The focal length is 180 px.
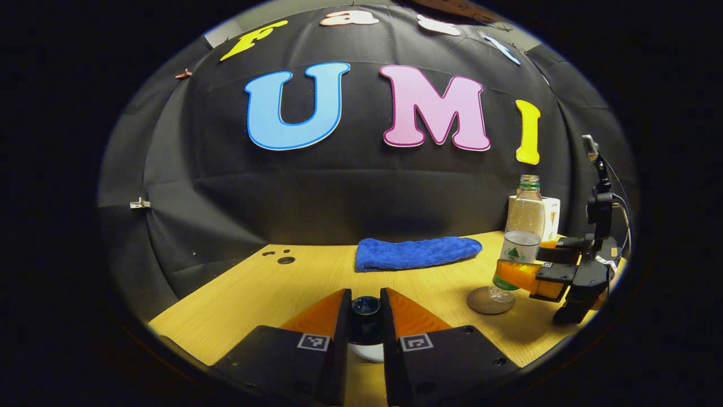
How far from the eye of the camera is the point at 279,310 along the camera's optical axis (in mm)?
241

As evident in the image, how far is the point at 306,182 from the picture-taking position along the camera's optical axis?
1.546ft

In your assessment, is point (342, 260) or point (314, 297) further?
point (342, 260)

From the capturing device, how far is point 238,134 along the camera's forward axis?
0.40m

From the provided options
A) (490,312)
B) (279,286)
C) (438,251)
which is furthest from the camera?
(438,251)

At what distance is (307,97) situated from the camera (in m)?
0.39

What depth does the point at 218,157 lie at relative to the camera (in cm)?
42.1

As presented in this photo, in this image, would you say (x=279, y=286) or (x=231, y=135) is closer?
(x=279, y=286)

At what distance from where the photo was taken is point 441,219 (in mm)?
508

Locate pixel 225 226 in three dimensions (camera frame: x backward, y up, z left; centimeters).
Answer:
(-50.8, -8.6, 49.4)

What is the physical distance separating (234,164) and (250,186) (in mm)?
100

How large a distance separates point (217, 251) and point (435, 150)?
82.8 cm

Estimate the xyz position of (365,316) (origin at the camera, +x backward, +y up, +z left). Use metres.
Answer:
(-0.109, -0.093, -0.003)

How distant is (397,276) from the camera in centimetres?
36.7

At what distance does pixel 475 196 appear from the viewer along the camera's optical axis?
47.9 cm

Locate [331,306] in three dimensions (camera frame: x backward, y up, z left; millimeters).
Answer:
(-112, -85, 22)

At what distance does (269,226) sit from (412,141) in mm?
528

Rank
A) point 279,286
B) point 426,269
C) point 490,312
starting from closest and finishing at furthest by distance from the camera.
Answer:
point 490,312
point 279,286
point 426,269

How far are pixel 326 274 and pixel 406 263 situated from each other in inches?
7.62

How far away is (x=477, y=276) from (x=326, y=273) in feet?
1.15

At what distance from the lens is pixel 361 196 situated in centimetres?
48.6

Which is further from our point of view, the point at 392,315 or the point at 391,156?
the point at 391,156

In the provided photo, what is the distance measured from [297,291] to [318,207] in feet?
0.90
